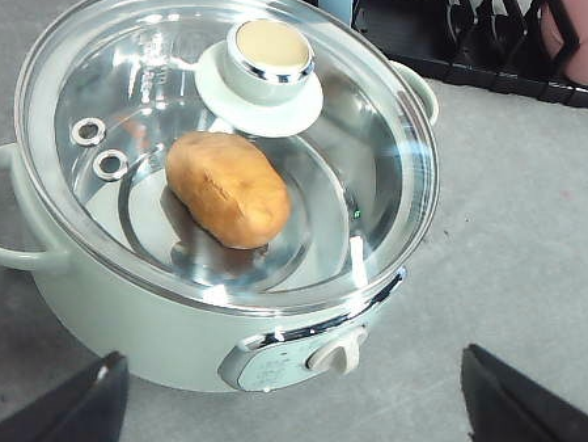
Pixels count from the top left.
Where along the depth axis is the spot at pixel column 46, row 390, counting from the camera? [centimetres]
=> Looks like 37.3 cm.
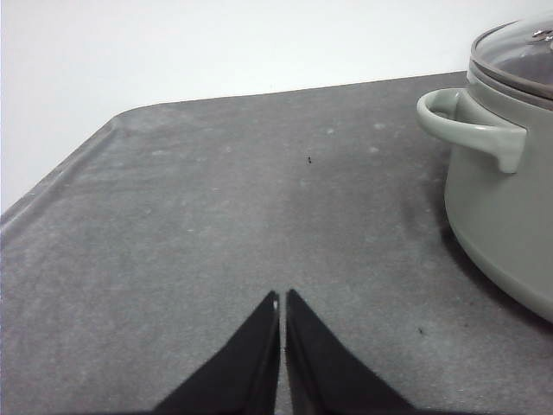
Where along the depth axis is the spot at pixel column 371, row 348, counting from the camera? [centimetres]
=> Looks like 24.6 cm.
